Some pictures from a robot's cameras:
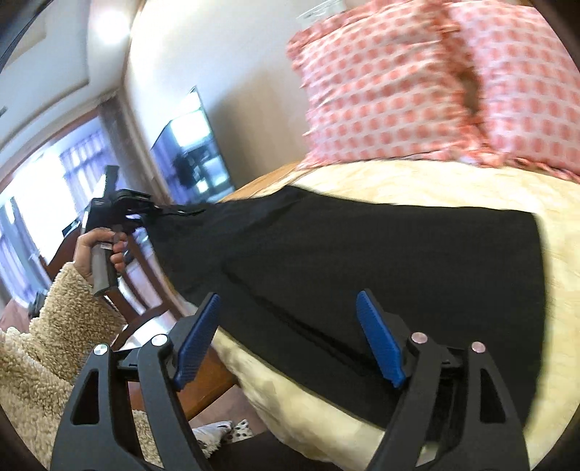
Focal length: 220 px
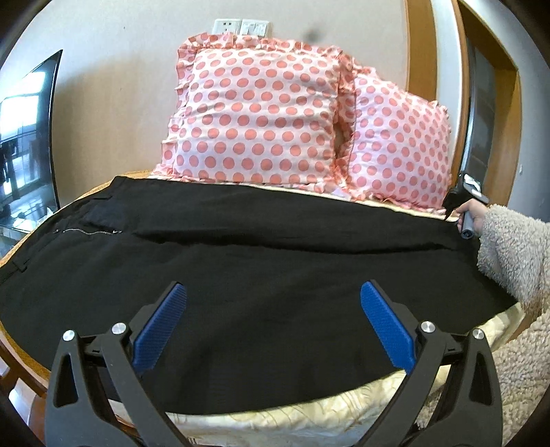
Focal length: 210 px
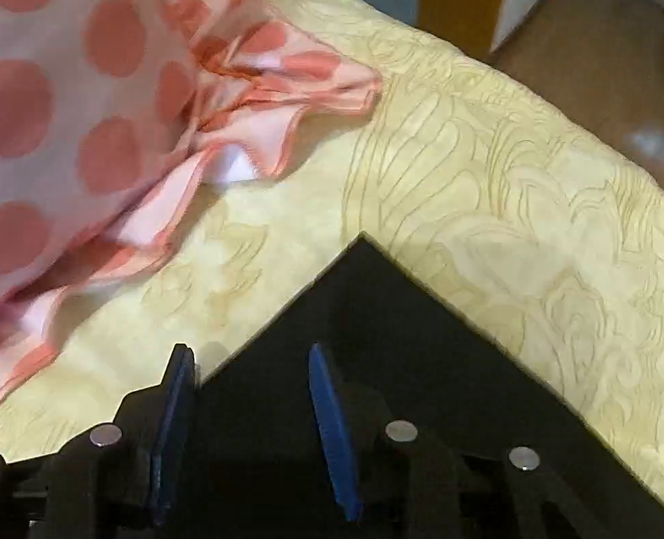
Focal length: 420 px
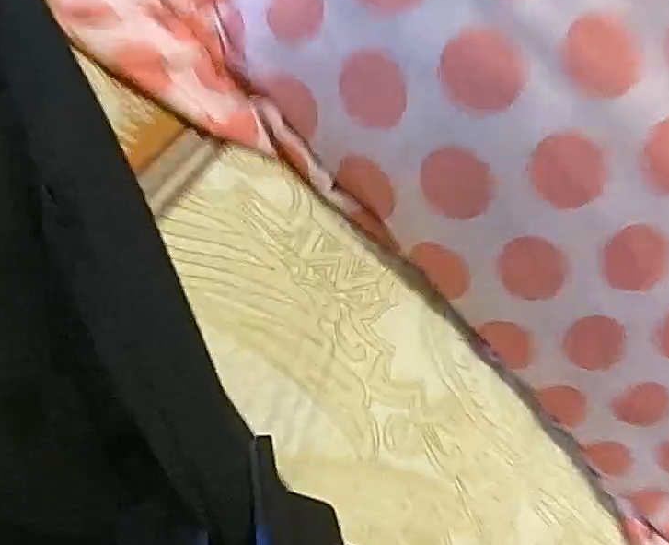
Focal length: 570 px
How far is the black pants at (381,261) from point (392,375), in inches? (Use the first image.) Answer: 5.1 inches.
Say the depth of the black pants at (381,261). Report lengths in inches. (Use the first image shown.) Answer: 7.2 inches.
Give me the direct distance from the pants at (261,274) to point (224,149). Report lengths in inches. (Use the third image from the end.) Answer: 13.9 inches.
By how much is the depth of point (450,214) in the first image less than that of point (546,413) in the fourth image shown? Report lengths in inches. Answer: 1.7 inches.
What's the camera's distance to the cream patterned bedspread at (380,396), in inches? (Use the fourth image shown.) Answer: 7.0 inches.
